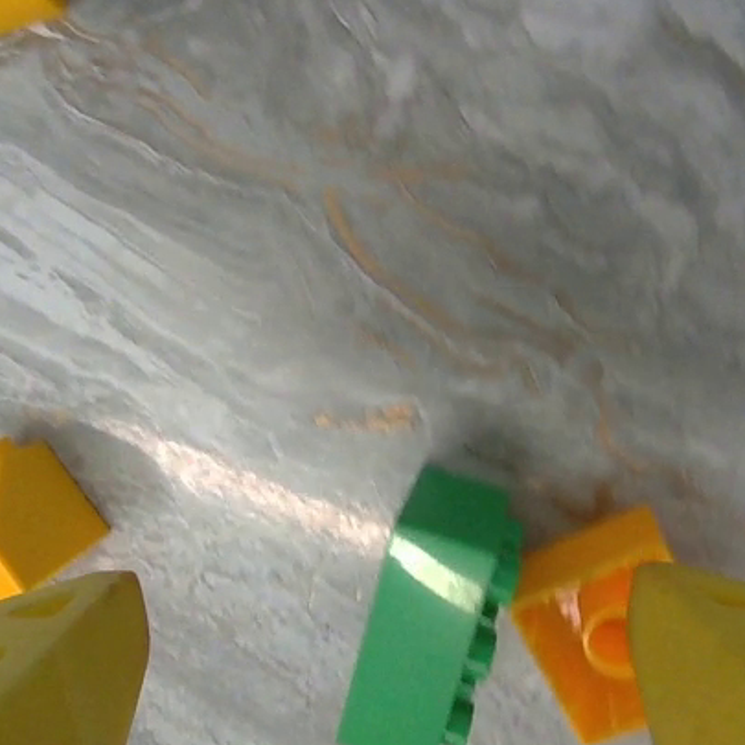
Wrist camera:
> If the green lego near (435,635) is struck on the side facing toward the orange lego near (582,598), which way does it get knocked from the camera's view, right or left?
left
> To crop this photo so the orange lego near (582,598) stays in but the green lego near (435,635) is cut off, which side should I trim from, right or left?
left
